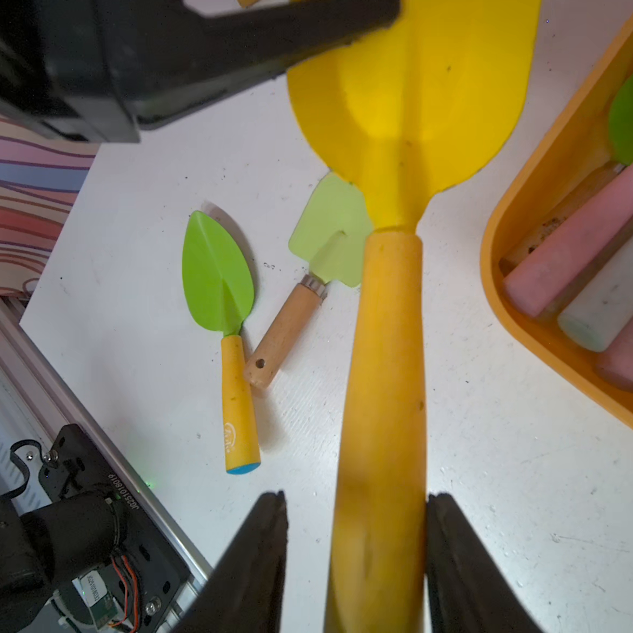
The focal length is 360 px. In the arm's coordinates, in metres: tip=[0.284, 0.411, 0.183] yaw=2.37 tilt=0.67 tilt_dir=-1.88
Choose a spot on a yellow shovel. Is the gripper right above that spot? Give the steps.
Yellow shovel: pixel (409, 102)
Spot straight below the gripper: (363, 515)
Gap right in the image ≈ 0.009 m
Gap up in the image ≈ 0.117 m
Image right, in the arm's axes = (cos(yaw), sin(yaw)) = (cos(2.37), sin(2.37)) = (-0.717, 0.697)
Image up, in the arm's axes = (-sin(yaw), cos(yaw)) = (-0.697, -0.717)
Move = gap right · image right + gap up · image up = 0.009 · (-0.717, 0.697) + 0.117 · (-0.697, -0.717) = (-0.088, -0.078) m
Goal = tip + move = (0.284, 0.411) + (-0.088, -0.078) = (0.196, 0.333) m
Distance to move = √((-0.088)² + (-0.078)²) = 0.118 m
Lined up (within 0.02 m)? 0.118 ≥ 0.02, so no
